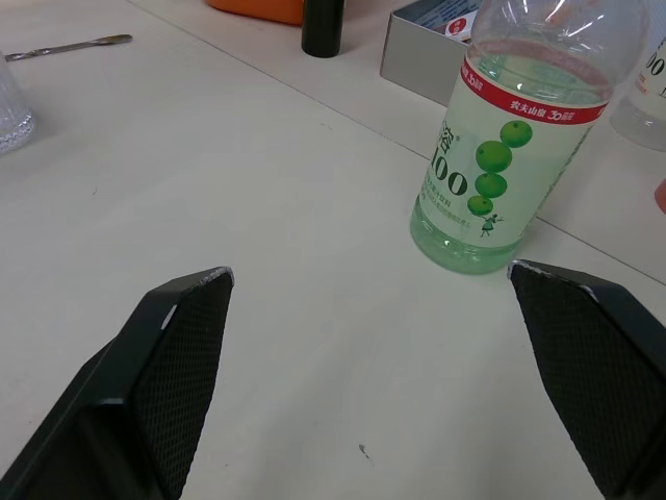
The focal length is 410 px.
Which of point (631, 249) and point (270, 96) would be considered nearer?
point (631, 249)

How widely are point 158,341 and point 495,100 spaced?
0.522 feet

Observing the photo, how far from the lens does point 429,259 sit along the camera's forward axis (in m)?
0.233

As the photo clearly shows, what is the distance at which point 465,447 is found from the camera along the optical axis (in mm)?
159

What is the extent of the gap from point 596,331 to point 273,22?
459 mm

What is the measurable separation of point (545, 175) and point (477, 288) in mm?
71

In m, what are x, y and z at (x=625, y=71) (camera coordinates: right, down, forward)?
(0.112, -0.067, 0.153)

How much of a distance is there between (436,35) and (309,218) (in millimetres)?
192

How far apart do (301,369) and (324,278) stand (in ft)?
0.174

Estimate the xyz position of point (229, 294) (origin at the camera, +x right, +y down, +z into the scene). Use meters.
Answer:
(-0.026, 0.012, 0.103)

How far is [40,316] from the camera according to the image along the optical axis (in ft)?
0.599

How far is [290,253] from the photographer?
0.225m

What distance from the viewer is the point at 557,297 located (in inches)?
3.23

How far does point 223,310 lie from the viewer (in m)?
0.096

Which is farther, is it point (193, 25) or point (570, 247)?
point (193, 25)

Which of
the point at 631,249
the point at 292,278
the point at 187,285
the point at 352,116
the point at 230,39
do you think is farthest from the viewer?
the point at 230,39

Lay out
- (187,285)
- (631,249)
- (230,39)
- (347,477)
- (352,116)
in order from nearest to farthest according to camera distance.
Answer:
(187,285), (347,477), (631,249), (352,116), (230,39)

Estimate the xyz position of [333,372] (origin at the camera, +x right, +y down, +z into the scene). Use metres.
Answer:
(0.000, 0.056, 0.181)

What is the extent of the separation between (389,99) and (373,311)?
0.219 metres

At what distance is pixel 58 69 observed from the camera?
329 millimetres

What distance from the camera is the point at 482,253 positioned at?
0.716ft

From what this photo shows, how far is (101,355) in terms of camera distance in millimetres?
66

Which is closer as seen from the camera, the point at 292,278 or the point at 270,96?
the point at 292,278
